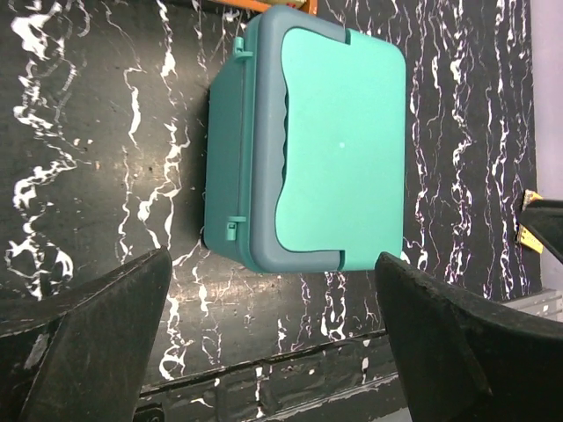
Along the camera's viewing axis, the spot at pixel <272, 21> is 258mm out.
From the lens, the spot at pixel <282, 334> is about 431mm away.
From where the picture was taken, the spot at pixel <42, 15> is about 323mm away.
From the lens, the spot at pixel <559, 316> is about 712mm away.
